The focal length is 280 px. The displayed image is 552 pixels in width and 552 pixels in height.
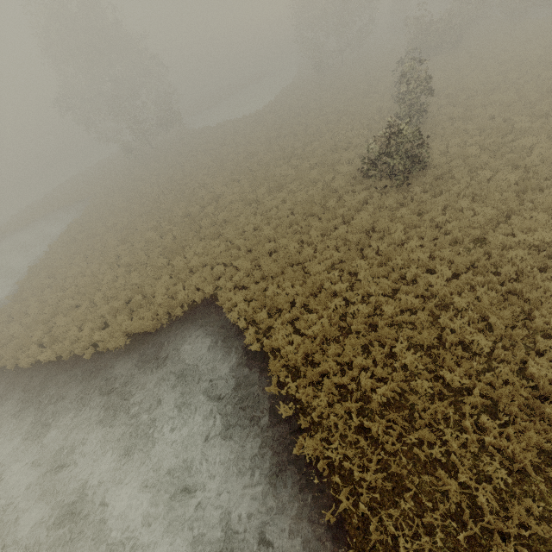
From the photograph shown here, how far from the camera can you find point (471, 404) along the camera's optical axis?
6598mm

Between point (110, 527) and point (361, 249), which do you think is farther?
point (361, 249)

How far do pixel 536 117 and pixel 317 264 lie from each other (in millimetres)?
14237

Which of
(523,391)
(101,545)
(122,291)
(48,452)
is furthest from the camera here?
(122,291)

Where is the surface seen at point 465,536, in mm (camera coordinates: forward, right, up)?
(5207, 3572, -4906)

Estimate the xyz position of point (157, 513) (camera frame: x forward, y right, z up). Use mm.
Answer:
(7465, -3208, -6427)

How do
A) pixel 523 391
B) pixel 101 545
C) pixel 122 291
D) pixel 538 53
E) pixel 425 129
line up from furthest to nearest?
1. pixel 538 53
2. pixel 425 129
3. pixel 122 291
4. pixel 101 545
5. pixel 523 391

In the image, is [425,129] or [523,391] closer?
[523,391]

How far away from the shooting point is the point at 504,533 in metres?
5.13

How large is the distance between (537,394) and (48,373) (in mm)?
17941

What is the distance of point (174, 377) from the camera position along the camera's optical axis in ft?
34.2

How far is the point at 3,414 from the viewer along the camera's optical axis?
12008mm

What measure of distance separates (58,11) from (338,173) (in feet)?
114

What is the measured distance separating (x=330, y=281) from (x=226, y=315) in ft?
15.1

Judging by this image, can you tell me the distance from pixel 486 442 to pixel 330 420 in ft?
11.2

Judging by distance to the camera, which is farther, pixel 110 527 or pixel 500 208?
pixel 500 208

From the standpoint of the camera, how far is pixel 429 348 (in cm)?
800

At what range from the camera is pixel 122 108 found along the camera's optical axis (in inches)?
1337

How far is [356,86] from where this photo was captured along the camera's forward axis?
29.4 meters

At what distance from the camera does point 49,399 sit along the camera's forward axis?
1170cm

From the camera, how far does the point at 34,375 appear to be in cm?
1312
